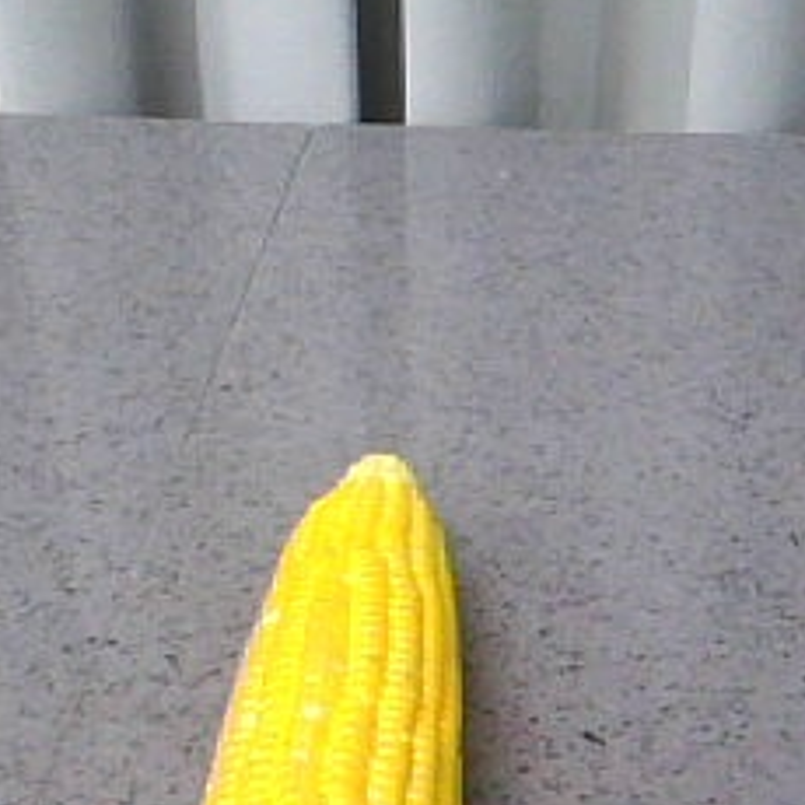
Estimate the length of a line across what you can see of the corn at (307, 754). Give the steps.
Actual size ~ 4.9 cm
Edges: (222, 736), (461, 789)
Apparent size = sqrt((461 - 222)**2 + (789 - 736)**2) = 245 px
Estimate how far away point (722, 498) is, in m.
0.48
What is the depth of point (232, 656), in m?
0.43
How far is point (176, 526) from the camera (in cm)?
47.1
